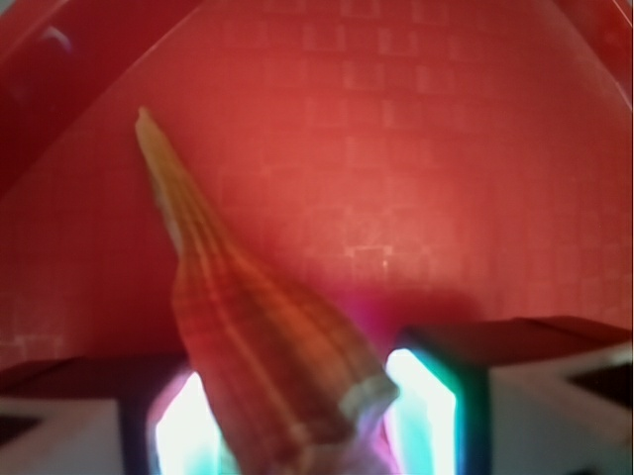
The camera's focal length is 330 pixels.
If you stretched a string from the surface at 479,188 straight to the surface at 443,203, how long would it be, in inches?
0.4 inches
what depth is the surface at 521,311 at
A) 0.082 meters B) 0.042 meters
A
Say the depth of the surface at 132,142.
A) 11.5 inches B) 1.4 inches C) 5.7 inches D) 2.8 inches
D
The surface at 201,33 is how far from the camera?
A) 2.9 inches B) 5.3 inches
A
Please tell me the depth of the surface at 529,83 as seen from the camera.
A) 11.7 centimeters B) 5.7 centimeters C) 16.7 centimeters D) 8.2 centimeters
D
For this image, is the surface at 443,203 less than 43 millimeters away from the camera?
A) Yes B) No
B
